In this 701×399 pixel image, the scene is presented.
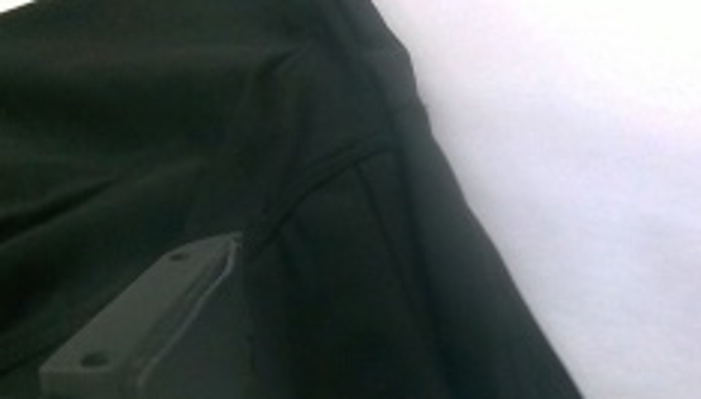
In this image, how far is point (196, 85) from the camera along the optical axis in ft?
0.696

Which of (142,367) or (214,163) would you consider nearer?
(142,367)

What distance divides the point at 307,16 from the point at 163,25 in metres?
0.051

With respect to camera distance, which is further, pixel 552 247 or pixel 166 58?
pixel 166 58

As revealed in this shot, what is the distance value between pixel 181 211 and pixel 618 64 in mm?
137

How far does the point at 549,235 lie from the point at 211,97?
0.111m

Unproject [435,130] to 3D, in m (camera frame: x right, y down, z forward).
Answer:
(0.025, -0.020, 0.187)

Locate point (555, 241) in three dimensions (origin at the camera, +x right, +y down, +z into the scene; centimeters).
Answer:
(5.3, 1.1, 16.2)

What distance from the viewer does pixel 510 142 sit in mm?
182

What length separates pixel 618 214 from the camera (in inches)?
6.42

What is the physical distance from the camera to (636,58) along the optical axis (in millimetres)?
190

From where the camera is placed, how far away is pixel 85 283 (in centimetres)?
19.2

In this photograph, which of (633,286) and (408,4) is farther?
(408,4)

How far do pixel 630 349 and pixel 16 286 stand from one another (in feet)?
0.538

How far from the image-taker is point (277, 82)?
0.205 metres

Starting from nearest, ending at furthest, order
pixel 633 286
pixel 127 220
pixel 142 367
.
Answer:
pixel 142 367
pixel 633 286
pixel 127 220

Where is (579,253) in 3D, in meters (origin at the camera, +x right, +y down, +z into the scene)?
(0.058, 0.014, 0.159)

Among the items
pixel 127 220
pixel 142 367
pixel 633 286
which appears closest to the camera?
pixel 142 367

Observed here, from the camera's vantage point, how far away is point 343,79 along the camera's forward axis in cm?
20.1

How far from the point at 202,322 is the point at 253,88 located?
0.437 ft

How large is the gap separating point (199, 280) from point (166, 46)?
16.0cm

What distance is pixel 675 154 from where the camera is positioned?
16.9cm

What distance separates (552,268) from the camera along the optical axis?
158 millimetres
